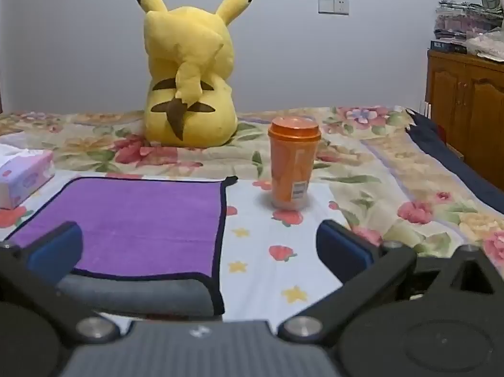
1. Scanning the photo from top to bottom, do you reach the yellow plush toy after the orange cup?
No.
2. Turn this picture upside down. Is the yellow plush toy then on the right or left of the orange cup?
Right.
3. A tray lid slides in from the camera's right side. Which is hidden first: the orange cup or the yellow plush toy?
The orange cup.
